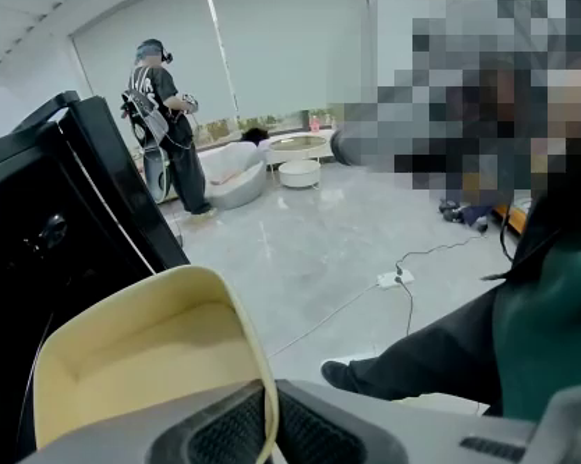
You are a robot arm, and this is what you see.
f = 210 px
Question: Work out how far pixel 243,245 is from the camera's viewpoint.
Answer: about 1.62m

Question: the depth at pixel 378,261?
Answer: about 1.40m

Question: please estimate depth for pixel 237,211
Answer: about 2.06m

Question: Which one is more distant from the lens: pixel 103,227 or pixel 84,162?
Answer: pixel 103,227

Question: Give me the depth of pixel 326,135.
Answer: about 2.60m

